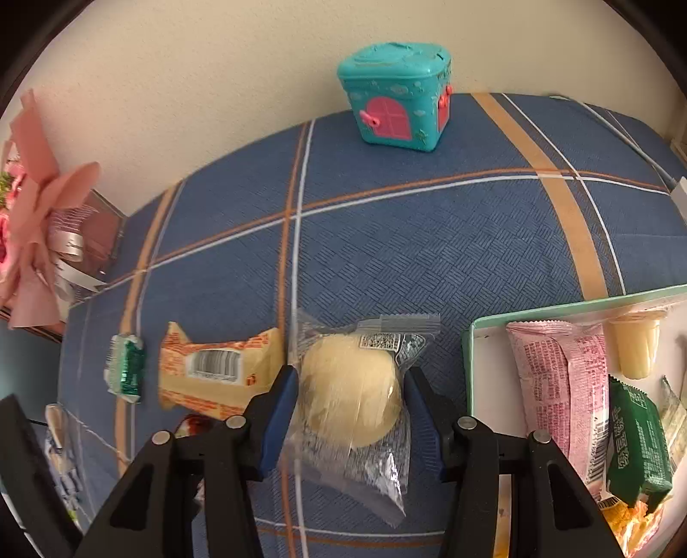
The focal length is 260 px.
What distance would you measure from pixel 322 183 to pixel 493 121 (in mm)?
180

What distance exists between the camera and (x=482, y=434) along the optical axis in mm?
64

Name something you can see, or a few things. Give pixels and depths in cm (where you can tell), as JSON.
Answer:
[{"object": "pink snack packet", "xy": [567, 386], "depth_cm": 7.9}, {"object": "pink bouquet", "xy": [39, 215]}, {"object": "clear wrapper", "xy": [352, 391]}, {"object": "dark green packet", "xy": [640, 451]}, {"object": "small pale jelly cup", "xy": [636, 348]}]

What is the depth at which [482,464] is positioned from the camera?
5.2 cm

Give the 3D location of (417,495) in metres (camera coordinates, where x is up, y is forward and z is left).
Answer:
(-0.104, 0.111, -0.038)

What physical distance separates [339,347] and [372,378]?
19mm

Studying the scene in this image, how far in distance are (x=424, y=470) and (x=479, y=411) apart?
43mm

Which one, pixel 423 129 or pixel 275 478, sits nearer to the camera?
pixel 275 478

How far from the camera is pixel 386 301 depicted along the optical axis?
0.15 m

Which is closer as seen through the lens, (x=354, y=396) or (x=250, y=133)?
(x=354, y=396)

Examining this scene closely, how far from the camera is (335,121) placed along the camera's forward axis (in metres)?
0.24

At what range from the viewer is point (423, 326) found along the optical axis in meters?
0.14

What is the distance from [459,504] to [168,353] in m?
0.17

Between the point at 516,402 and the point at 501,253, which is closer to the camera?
the point at 516,402

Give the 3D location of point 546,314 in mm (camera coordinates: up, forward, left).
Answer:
(-6, 100, -95)

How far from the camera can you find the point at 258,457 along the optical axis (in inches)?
2.41

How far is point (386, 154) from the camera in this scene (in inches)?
7.73

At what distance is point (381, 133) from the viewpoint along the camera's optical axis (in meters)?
0.19
